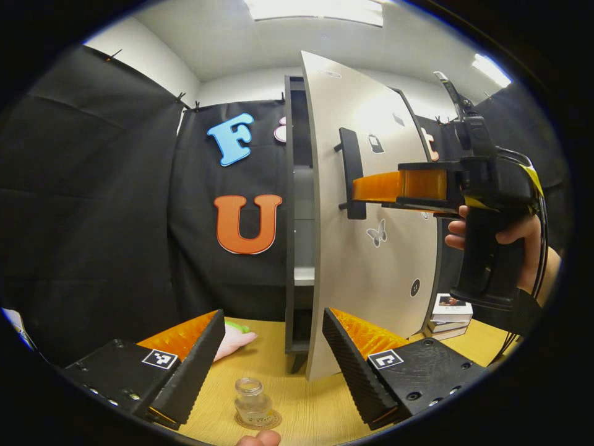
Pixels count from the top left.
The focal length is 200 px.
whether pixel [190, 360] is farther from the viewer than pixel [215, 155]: No
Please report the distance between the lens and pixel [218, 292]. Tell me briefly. In camera coordinates, pixel [218, 292] has a depth of 80.1 centimeters.
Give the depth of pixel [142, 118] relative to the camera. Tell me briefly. Pixel [142, 118] has a depth from the camera of 56.8 centimeters.
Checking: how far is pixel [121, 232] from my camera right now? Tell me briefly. The range from the camera to pixel [121, 232] is 54.4 centimeters.
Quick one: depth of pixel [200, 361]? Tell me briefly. The picture puts pixel [200, 361] at a depth of 7.2 centimeters.
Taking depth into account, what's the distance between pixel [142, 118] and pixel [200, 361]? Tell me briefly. Going straight from pixel [142, 118] to pixel [200, 361] covers 102.2 centimeters.
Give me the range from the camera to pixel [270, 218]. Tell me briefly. The distance between the lens and pixel [270, 218] is 82.3 centimeters.
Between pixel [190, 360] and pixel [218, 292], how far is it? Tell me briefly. The straight-line distance between pixel [218, 292] and pixel [190, 360] is 84.6 centimeters.
